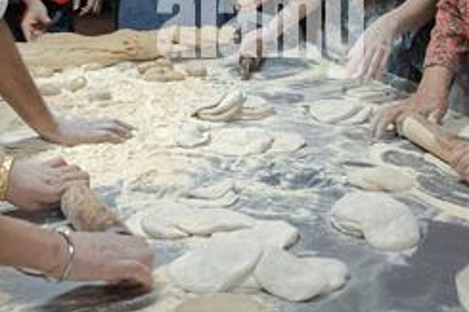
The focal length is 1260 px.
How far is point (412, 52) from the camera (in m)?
2.972
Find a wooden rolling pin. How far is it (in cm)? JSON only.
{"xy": [90, 211], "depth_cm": 189.5}
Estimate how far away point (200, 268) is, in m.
1.776
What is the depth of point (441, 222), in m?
1.937
